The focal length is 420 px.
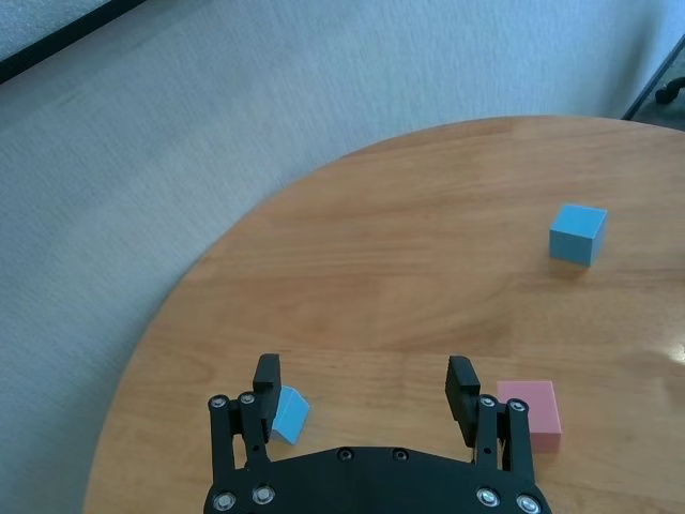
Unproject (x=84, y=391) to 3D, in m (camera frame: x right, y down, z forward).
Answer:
(-0.275, 0.141, 0.452)

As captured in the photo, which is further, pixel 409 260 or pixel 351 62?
pixel 351 62

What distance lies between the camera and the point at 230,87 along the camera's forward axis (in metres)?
0.456

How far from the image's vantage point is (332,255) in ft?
1.371

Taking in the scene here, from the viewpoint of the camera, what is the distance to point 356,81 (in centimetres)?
57.6

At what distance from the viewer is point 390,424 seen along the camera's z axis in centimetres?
28.5

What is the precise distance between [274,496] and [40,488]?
0.507m

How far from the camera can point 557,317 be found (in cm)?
29.5

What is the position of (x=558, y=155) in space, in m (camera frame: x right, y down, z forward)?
(0.212, -0.101, 0.401)

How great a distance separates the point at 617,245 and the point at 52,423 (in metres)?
0.559

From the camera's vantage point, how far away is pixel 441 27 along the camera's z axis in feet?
2.154

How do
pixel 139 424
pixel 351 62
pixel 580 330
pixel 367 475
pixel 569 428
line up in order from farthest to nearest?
pixel 351 62
pixel 139 424
pixel 580 330
pixel 569 428
pixel 367 475

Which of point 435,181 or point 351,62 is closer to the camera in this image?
point 435,181

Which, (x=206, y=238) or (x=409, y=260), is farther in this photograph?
(x=206, y=238)

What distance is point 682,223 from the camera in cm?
30.9

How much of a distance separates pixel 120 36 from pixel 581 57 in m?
1.111

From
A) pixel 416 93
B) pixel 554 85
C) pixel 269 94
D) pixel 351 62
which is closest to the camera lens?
pixel 269 94

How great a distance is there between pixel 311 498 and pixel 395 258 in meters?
0.299

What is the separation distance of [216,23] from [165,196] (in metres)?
0.185

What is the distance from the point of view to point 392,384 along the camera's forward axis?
0.304 m

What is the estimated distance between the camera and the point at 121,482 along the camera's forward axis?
326 millimetres

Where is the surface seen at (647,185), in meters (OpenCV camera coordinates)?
(0.255, -0.062, 0.343)

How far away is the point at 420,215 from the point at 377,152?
13.6 centimetres
